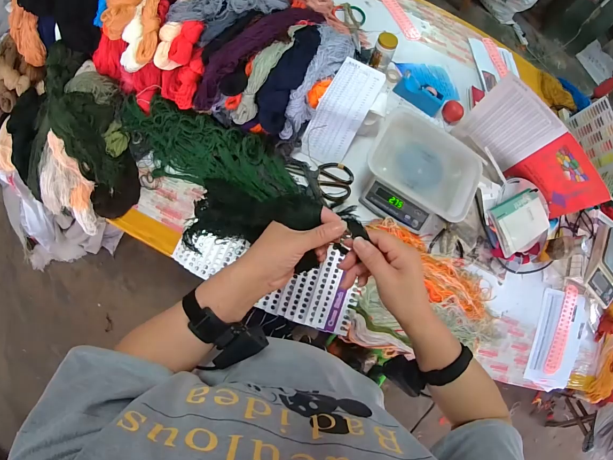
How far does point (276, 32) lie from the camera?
0.647 metres

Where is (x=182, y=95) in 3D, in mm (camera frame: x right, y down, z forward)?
(-297, -317, 699)

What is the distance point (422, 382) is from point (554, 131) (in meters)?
0.736

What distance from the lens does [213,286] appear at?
1.159ft

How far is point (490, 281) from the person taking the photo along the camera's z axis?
0.872m

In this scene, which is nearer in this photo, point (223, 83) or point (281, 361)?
point (281, 361)

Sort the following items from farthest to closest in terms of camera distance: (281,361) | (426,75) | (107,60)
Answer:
(426,75), (107,60), (281,361)

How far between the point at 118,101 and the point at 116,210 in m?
0.294

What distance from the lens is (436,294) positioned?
78.8cm

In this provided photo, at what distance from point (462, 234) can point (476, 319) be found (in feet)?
0.801

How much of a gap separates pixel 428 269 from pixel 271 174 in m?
0.462

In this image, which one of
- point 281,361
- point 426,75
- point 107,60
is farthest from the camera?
point 426,75

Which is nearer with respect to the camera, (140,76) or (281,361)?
(281,361)

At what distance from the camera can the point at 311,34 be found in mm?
678

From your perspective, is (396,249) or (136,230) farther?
(136,230)

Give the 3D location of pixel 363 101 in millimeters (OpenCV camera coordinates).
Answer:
(144, -319, 771)

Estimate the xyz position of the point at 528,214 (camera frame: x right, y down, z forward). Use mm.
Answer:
(640, -32, 791)

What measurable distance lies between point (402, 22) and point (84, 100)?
3.485 feet

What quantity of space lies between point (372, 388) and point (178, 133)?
28.36 inches

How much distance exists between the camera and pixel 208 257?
748 millimetres

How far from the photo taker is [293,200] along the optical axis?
0.388m

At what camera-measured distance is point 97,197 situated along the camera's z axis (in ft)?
2.403

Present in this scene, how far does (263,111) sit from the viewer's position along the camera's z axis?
705 millimetres
